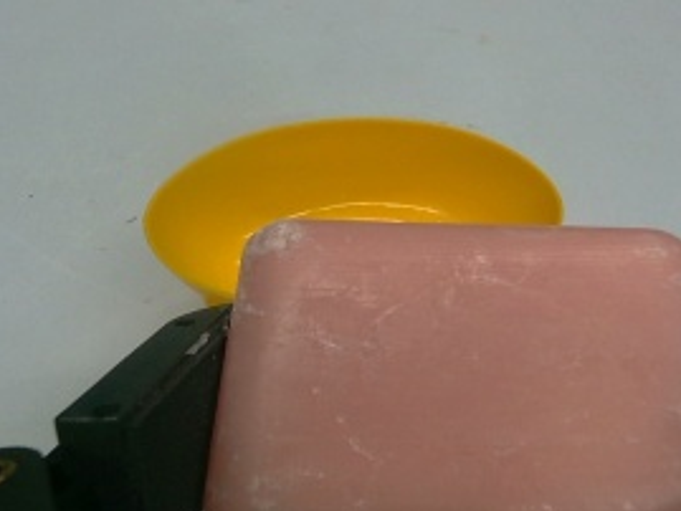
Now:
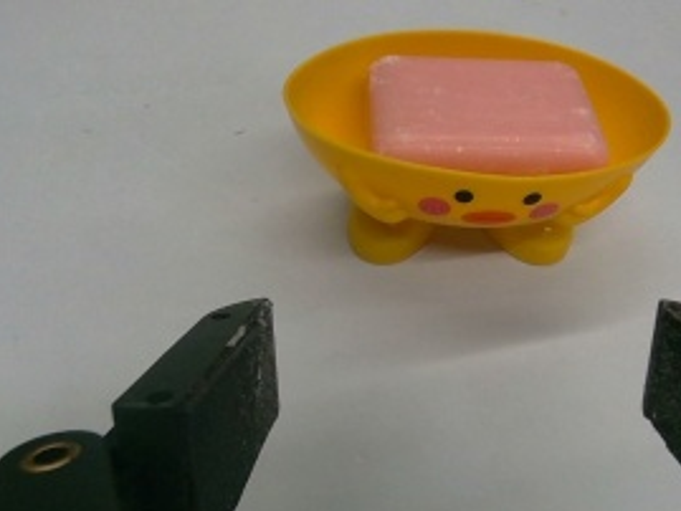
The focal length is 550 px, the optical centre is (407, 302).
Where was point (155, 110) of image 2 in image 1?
[41, 199]
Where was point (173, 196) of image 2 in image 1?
[60, 304]
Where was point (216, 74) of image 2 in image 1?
[107, 150]
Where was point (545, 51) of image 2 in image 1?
[435, 135]
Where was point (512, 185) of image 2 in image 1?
hidden
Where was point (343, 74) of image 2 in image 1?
[216, 181]
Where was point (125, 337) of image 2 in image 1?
hidden
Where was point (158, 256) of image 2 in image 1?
[44, 378]
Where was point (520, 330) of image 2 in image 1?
hidden
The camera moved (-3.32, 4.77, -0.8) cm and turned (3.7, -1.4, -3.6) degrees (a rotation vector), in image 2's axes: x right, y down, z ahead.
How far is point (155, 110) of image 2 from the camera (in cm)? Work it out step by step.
In image 1: (41, 199)
Lens distortion: small
With the camera's turn undone = (41, 199) rotated by (-3.7, 1.4, 3.6) degrees = (70, 215)
Parallax in y = 215 - 110 = 105 px
Pixels from centre = 215 - 302 = -87 px
Depth = (focal length * move down - pixels from centre * move ahead) / parallax = (550 * 4.77 - (-87) * (-0.8)) / 105 = (2623.5 - 69.6) / 105 = 2553.9 / 105 = 24.3 cm
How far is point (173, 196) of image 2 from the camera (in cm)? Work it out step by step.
In image 1: (60, 304)
Lens distortion: small
With the camera's turn undone = (60, 304) rotated by (-3.7, 1.4, 3.6) degrees = (78, 318)
Parallax in y = 318 - 196 = 122 px
Pixels from centre = 318 - 302 = 16 px
Depth = (focal length * move down - pixels from centre * move ahead) / parallax = (550 * 4.77 - 16 * (-0.8)) / 122 = (2623.5 - (-12.8)) / 122 = 2636.3 / 122 = 21.6 cm
